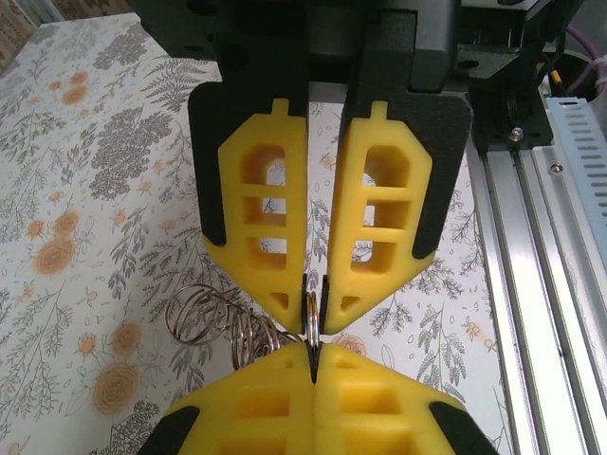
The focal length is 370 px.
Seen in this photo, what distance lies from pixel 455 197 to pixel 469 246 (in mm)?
53

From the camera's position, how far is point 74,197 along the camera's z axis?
0.435 m

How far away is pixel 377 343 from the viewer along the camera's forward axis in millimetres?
295

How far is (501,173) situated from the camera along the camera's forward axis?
0.357 metres

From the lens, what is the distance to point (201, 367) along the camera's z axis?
0.308m

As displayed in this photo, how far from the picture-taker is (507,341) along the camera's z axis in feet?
0.919

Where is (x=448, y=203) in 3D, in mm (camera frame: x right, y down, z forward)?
(34, -6, 88)

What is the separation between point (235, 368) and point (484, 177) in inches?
11.49

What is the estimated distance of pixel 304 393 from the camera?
2.63 inches

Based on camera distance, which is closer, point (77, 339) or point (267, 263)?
point (267, 263)

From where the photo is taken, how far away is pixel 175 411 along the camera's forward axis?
6.2cm

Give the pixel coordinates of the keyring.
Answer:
(312,317)

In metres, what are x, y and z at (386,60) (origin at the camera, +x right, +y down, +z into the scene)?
(0.016, -0.035, 0.076)

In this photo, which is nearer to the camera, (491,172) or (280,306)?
(280,306)

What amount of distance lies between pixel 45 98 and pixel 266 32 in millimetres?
631

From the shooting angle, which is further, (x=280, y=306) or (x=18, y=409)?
(x=18, y=409)

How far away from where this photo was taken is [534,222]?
32.7 cm

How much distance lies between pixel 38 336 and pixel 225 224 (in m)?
0.363

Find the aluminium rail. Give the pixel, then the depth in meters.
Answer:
(536, 245), 0.319 meters
